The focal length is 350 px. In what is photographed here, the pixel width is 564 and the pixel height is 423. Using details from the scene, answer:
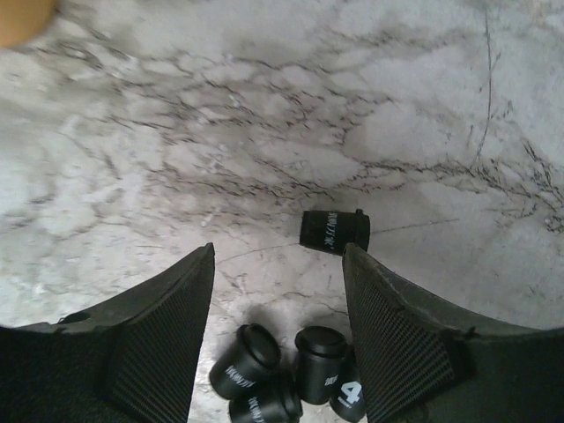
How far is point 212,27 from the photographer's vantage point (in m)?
0.25

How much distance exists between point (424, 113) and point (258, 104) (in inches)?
4.90

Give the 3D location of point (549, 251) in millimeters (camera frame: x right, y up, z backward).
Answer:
(205, -30, -264)

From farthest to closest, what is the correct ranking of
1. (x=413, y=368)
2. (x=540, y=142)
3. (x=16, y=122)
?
(x=540, y=142)
(x=16, y=122)
(x=413, y=368)

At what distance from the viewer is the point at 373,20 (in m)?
0.26

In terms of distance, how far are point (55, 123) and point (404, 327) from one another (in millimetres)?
260

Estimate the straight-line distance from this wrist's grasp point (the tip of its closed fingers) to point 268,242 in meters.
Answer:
0.10

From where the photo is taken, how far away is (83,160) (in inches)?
9.35

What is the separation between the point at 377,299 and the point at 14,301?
0.25 metres

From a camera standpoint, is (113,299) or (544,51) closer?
(113,299)

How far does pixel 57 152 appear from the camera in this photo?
0.775ft

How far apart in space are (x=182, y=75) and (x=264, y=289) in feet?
0.53

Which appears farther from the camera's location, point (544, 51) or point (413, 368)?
point (544, 51)

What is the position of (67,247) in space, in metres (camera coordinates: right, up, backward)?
(-0.149, -0.023, -0.236)

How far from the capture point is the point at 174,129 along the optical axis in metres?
0.24

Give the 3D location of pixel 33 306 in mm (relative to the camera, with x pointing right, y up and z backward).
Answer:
(-171, -63, -234)

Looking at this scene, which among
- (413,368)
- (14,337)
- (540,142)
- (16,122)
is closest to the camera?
(14,337)

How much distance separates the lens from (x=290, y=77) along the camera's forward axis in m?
0.25

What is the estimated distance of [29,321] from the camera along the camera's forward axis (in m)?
0.23

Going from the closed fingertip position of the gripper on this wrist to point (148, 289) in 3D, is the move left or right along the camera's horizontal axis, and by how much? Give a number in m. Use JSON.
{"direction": "left", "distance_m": 0.032}

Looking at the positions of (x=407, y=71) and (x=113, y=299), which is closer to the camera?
(x=113, y=299)

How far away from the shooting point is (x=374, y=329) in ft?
0.31

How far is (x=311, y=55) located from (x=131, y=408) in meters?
0.25

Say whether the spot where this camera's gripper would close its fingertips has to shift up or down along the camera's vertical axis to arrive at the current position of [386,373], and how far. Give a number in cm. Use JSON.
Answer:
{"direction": "down", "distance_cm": 2.2}

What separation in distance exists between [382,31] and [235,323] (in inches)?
9.52

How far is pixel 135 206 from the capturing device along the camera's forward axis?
24.0cm

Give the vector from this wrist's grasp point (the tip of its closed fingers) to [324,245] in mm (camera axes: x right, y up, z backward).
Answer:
(32, -3, -76)
